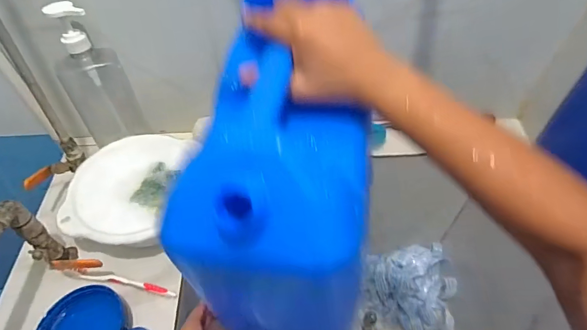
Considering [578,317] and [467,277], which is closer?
[578,317]

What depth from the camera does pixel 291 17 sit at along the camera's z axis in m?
0.311

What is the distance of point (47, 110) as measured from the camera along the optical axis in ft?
1.843

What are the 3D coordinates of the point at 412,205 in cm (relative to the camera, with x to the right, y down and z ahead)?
(32.9, 11.0, 101.8)

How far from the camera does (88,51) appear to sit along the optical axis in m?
0.580

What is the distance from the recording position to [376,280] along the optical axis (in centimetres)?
97.1

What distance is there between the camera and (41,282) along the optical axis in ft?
1.932

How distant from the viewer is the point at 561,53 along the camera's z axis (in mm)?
642

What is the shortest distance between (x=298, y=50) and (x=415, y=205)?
805mm

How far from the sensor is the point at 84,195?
22.69 inches

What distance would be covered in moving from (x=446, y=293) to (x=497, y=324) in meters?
0.127

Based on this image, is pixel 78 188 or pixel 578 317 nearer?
pixel 578 317

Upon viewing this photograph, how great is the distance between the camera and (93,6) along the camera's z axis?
573 millimetres

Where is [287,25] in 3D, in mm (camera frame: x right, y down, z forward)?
(-5, -115, 311)

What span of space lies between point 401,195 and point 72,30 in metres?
0.835

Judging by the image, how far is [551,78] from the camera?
0.678 metres

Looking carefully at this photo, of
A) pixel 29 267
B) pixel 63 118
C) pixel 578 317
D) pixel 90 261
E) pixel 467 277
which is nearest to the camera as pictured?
pixel 578 317

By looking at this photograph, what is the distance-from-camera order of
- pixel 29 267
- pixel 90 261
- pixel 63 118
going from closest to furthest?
pixel 90 261, pixel 29 267, pixel 63 118

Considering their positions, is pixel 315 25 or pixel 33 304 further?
pixel 33 304

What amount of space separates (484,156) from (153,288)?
0.489 meters

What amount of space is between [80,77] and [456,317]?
38.28 inches

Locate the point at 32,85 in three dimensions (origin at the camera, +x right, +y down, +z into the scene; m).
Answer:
(-0.361, -0.110, 0.530)

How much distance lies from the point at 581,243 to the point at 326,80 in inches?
8.84
